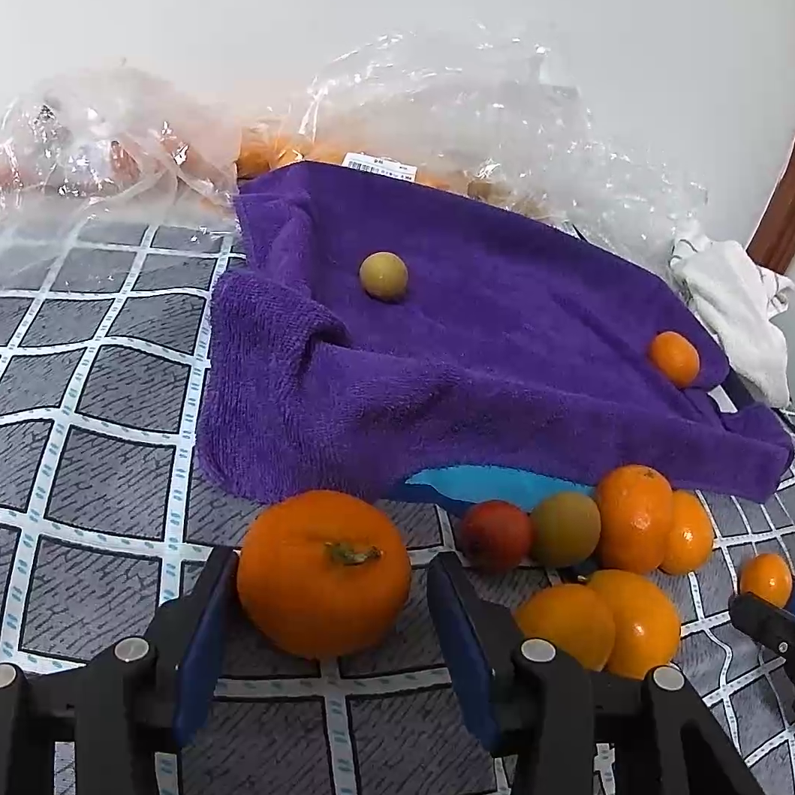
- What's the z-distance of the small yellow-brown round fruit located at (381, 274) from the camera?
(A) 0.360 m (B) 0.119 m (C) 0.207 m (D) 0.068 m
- (C) 0.207 m
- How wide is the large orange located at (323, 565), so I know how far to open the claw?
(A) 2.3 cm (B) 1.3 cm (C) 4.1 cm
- (C) 4.1 cm
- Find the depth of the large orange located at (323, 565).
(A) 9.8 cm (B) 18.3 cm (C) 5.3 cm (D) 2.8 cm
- (A) 9.8 cm
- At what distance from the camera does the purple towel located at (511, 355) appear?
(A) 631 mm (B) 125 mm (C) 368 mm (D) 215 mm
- (D) 215 mm
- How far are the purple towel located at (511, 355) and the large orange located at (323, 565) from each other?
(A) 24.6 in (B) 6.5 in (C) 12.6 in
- (B) 6.5 in
